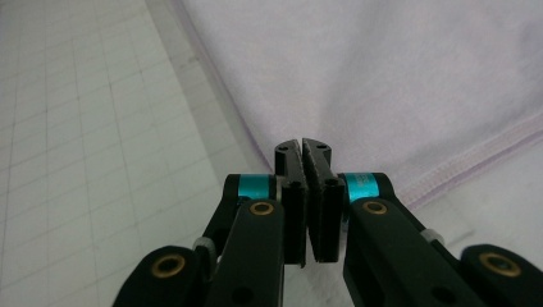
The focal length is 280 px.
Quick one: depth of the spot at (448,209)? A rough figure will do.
About 126 millimeters.
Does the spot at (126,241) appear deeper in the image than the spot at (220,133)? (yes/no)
no
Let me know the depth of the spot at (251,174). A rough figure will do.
92 millimeters.
